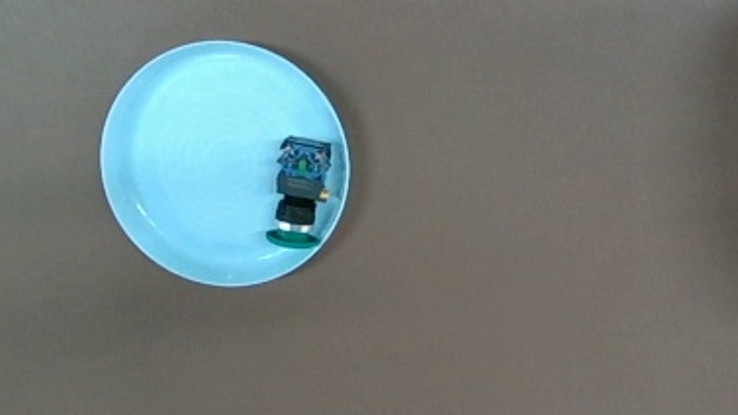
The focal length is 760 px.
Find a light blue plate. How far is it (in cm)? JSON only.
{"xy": [200, 120], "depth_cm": 56.8}
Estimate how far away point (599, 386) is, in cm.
59.8
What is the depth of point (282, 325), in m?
0.596
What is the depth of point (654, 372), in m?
0.595
